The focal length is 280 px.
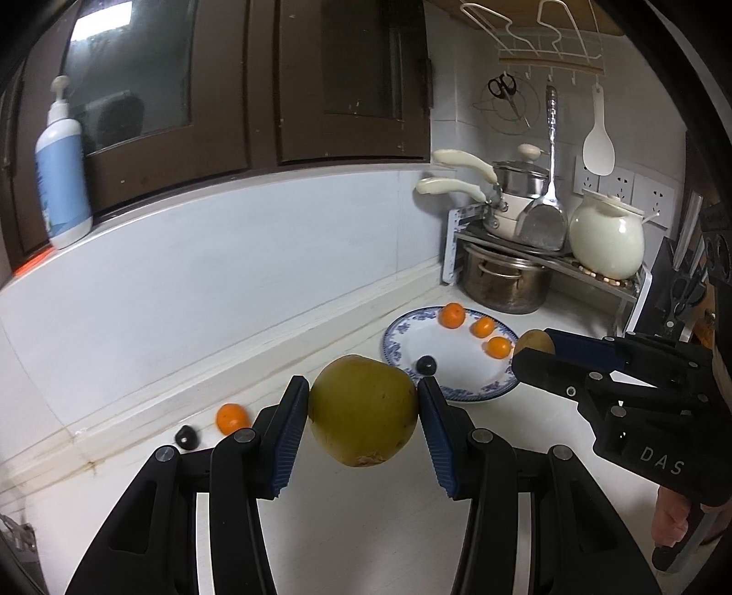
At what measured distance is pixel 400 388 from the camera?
102 mm

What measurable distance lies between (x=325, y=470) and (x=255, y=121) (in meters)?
0.413

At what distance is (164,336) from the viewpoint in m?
0.252

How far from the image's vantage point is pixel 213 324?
0.292 meters

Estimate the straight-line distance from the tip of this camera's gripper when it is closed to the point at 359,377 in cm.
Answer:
3.0

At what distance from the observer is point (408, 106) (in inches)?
17.12

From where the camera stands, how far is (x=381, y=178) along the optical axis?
0.380 m

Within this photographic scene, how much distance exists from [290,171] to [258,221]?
10.8cm

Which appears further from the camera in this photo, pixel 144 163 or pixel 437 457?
pixel 144 163

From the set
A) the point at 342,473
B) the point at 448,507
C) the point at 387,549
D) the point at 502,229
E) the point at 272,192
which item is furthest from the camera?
the point at 502,229

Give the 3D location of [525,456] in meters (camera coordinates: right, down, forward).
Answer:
(0.048, 0.043, 0.065)

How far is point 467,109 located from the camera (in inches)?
17.41

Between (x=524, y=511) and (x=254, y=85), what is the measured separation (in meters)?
0.564

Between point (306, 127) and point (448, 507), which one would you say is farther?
point (306, 127)

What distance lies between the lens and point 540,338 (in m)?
0.128

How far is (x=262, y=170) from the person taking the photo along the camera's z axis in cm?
32.1

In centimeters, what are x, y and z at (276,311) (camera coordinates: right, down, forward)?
(-11.0, 0.3, 34.9)

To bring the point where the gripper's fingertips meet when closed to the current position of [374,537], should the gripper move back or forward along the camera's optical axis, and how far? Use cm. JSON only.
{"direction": "forward", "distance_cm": 5.1}

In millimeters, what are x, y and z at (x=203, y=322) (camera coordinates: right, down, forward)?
(-180, 15, 282)

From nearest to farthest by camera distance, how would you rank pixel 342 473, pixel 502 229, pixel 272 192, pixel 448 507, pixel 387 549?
pixel 387 549, pixel 448 507, pixel 342 473, pixel 272 192, pixel 502 229

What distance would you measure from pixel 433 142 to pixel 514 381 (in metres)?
0.487

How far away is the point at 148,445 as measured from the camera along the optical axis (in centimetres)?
23.9

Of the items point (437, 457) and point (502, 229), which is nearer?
point (437, 457)

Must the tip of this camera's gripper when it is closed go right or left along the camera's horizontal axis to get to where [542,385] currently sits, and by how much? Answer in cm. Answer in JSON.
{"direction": "right", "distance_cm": 8.3}

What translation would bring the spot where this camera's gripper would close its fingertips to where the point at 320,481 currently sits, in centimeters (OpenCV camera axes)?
(-4.0, 13.0, 10.1)

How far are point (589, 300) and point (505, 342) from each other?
1.157ft

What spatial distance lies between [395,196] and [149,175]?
35.3 centimetres
